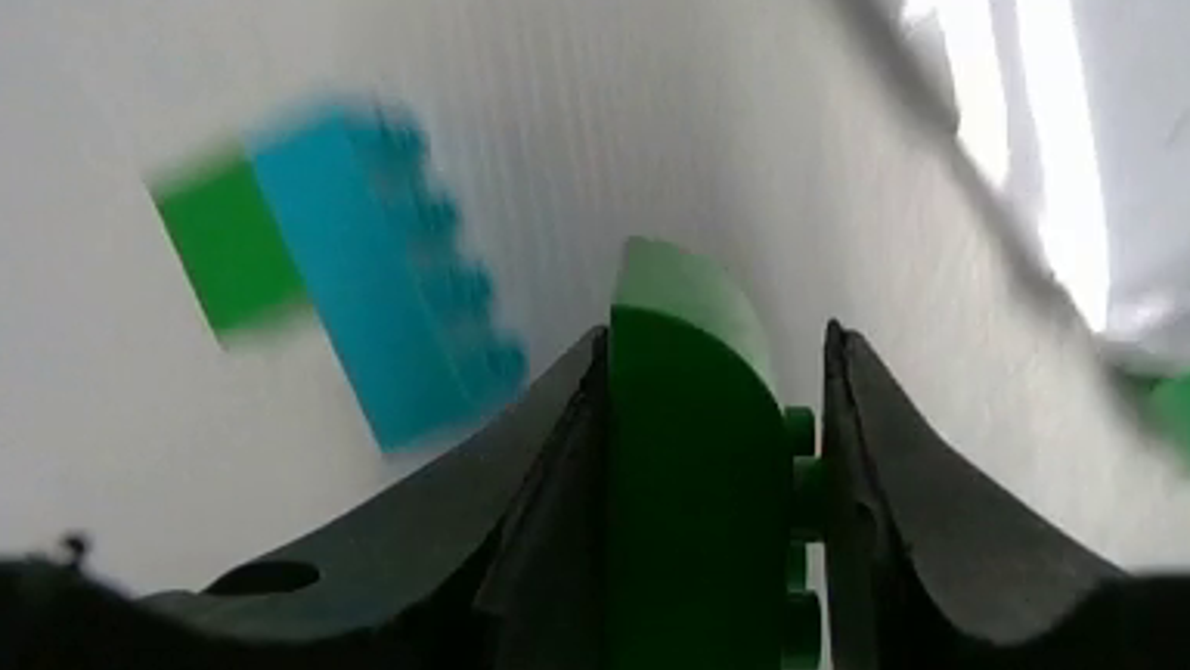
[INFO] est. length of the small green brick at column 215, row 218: 0.03 metres
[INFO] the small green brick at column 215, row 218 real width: 0.02 metres
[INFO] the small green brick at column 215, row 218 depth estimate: 0.22 metres
